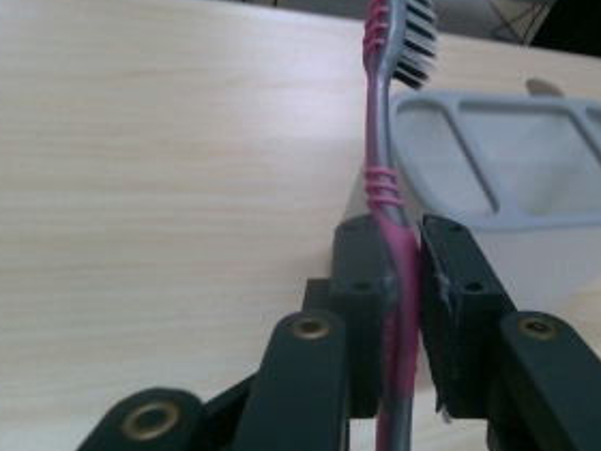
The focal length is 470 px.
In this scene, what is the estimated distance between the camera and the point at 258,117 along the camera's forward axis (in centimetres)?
33.6

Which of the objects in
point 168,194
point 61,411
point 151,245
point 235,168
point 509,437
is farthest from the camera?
point 235,168

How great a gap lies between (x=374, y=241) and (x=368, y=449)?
16.4 centimetres

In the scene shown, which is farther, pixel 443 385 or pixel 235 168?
pixel 235 168

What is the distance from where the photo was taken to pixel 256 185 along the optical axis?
299 millimetres

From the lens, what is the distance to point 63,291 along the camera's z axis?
0.774 ft

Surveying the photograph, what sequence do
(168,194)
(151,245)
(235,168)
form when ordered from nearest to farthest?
(151,245)
(168,194)
(235,168)

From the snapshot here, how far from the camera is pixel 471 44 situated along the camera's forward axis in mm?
474

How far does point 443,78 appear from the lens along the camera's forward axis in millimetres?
423

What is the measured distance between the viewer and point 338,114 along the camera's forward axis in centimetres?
35.6

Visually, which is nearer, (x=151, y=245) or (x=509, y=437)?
(x=509, y=437)

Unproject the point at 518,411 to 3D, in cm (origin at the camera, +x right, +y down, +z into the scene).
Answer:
(3.2, 2.7, 6.5)

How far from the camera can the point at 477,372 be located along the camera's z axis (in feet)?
0.248

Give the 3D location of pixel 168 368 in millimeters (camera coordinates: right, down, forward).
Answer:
(-60, 66, 223)

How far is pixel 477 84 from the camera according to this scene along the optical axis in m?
0.430

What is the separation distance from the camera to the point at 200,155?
304 mm

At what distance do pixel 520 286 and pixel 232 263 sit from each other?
15.3cm

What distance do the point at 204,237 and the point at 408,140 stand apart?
0.132m

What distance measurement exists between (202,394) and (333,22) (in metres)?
0.352

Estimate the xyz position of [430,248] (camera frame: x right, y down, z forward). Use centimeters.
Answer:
(2.5, 0.4, 8.8)

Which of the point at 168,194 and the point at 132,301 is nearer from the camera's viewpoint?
the point at 132,301

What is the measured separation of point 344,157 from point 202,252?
0.124m

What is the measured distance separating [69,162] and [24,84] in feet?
0.233
